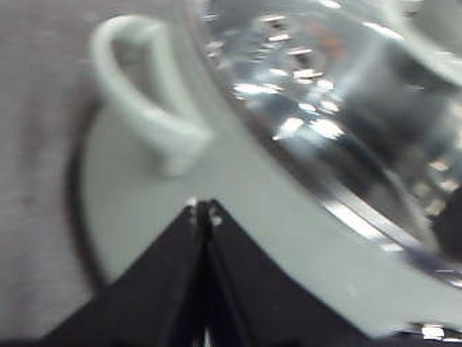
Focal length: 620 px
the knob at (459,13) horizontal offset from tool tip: 0.111 m right
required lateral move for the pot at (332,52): Right
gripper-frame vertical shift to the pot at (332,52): 0.043 m down
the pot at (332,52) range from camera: 0.400 m
